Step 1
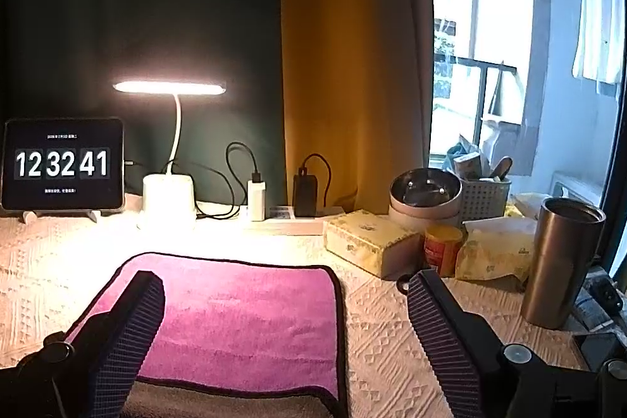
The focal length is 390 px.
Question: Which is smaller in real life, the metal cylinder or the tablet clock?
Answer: The metal cylinder

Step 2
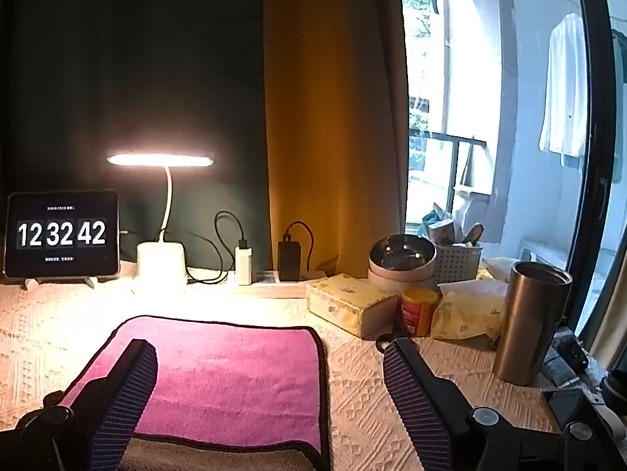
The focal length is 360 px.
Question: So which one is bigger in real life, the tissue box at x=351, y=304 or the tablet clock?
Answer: The tablet clock

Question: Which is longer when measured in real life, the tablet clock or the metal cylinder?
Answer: The tablet clock

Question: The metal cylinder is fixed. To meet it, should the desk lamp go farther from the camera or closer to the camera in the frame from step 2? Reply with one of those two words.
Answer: Closer

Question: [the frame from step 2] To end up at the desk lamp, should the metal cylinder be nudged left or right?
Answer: Left

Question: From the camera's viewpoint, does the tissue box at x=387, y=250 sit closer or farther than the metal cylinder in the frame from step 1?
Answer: Farther

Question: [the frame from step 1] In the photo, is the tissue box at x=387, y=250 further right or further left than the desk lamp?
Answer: Right

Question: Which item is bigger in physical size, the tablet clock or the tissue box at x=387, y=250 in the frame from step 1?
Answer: The tablet clock

